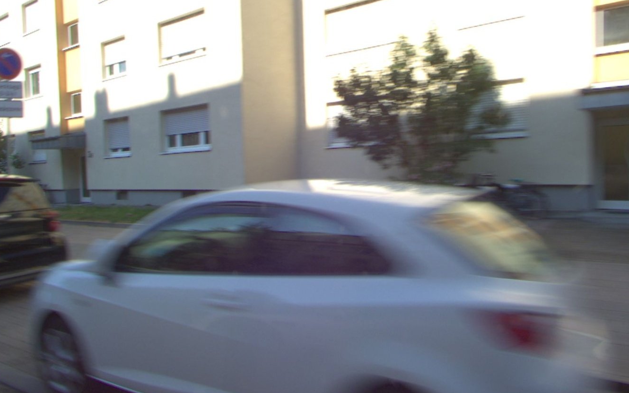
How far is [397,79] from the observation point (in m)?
10.6

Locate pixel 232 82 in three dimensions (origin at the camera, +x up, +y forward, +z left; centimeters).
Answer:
(315, 1335, 234)

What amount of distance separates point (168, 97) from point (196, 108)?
1.29m

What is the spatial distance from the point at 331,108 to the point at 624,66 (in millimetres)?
7800

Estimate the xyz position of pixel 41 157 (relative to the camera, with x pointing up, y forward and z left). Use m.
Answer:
(1.68, 21.34, 12.35)

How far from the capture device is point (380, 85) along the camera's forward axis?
11.4 m

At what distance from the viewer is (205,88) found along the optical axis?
1409 cm

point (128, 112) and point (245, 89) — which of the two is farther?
point (128, 112)

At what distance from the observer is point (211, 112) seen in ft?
45.7

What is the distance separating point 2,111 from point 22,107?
370 millimetres

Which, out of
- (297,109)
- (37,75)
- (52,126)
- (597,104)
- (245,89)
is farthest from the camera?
(37,75)

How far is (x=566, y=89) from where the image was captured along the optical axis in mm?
10412

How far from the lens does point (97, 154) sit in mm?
18024

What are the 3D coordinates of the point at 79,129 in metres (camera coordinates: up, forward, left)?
(2.67, 19.45, 9.73)

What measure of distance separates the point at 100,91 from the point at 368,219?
58.9ft

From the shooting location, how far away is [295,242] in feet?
8.74

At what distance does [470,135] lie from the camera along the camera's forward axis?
9.92 m

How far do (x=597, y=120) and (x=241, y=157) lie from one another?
9091 millimetres

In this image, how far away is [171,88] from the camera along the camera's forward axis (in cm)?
1512

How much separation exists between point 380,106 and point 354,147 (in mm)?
1788

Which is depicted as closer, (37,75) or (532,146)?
(532,146)

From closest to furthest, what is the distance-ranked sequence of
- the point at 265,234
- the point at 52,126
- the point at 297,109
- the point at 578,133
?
1. the point at 265,234
2. the point at 578,133
3. the point at 297,109
4. the point at 52,126

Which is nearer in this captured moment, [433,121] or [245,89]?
[433,121]
